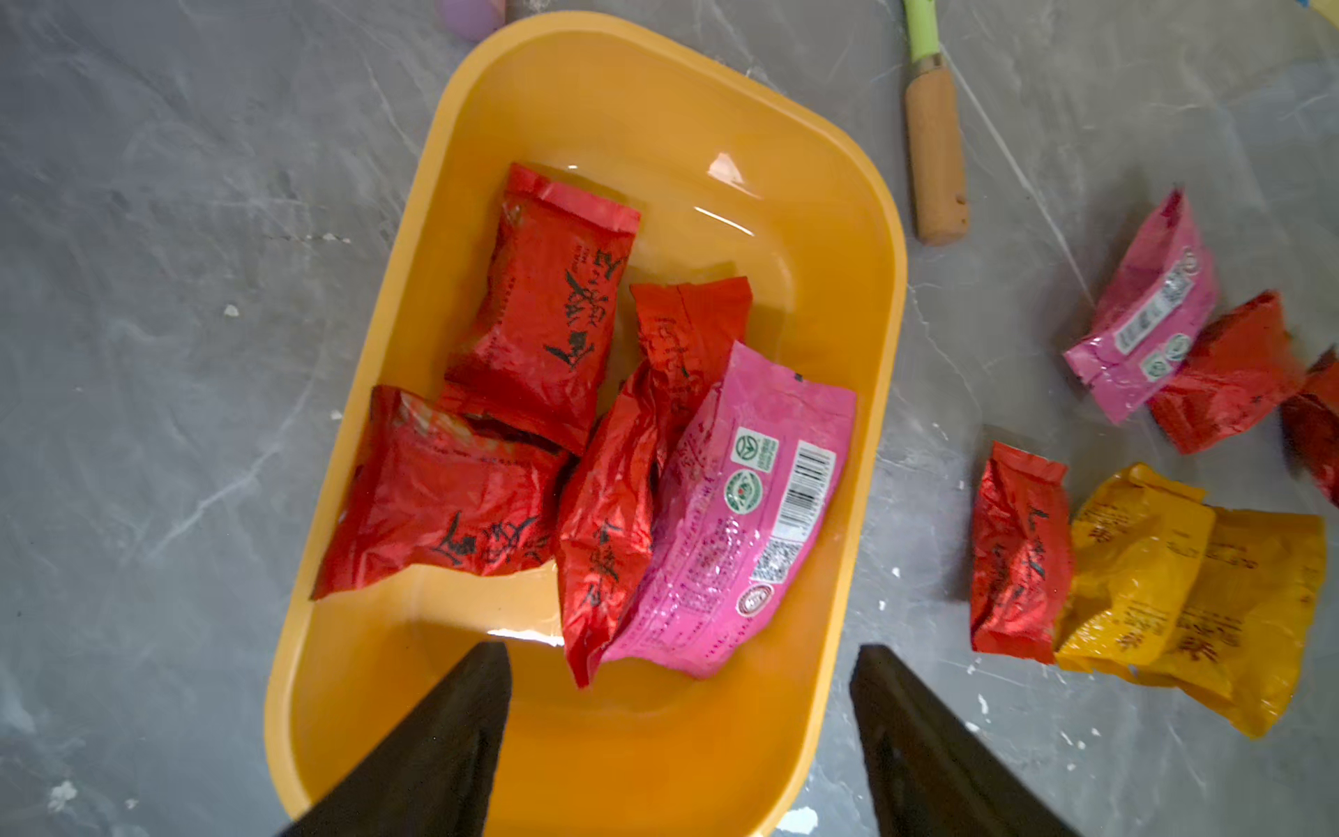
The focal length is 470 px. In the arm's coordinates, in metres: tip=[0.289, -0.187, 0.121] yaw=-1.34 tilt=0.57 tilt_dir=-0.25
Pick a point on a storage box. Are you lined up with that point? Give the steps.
Storage box: pixel (637, 86)
Where the gripper would land: (621, 576)
Offset right in the image ≈ 0.007 m
Offset up in the image ≈ 0.158 m
Image right, in the arm's axes = (cos(yaw), sin(yaw)) = (cos(-1.34), sin(-1.34)) = (0.229, -0.973)
Image up, in the arm's axes = (-sin(yaw), cos(yaw)) = (0.973, 0.229)
Move = offset right × image right + offset up × image up = 0.007 × (0.229, -0.973) + 0.158 × (0.973, 0.229) = (0.155, 0.029) m
Goal = tip + move = (0.289, -0.187) + (0.155, 0.029) = (0.444, -0.158) m
Distance to move = √(0.155² + 0.029²) = 0.158 m
Lined up (within 0.02 m)? 0.158 ≥ 0.02, so no
